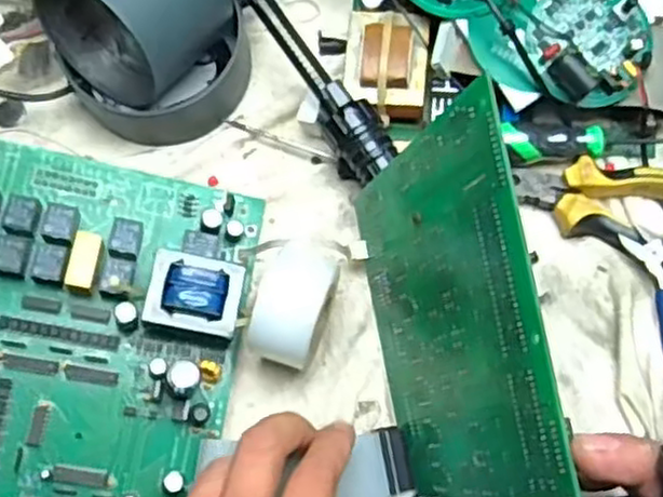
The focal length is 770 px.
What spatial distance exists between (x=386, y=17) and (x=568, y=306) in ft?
0.644

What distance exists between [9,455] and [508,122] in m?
0.323

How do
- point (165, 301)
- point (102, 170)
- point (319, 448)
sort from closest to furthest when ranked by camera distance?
1. point (319, 448)
2. point (165, 301)
3. point (102, 170)

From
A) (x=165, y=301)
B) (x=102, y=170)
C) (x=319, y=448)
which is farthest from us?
(x=102, y=170)

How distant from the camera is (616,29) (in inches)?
17.15

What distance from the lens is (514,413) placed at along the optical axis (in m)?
0.301

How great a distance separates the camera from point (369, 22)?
0.464 metres

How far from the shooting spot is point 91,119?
48.6 centimetres

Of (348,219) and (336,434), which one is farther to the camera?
(348,219)

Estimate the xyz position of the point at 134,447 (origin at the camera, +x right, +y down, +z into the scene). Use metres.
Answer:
(-0.105, 0.106, 0.410)

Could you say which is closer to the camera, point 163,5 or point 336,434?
point 336,434

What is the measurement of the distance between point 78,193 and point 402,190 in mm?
183

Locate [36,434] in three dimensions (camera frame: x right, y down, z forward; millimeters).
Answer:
(-153, 97, 402)

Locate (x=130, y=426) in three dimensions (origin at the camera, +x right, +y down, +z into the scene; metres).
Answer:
(-0.107, 0.095, 0.412)

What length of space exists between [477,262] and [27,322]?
0.242 m

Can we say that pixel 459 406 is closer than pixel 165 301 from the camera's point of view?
Yes

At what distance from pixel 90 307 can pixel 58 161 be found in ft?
0.275

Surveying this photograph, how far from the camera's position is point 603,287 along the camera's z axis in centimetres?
42.7

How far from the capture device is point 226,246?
1.455ft

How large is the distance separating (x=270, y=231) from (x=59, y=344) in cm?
13.2

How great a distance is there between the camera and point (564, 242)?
44.1 cm

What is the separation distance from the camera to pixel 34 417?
15.88 inches

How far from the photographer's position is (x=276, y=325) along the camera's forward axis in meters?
0.388
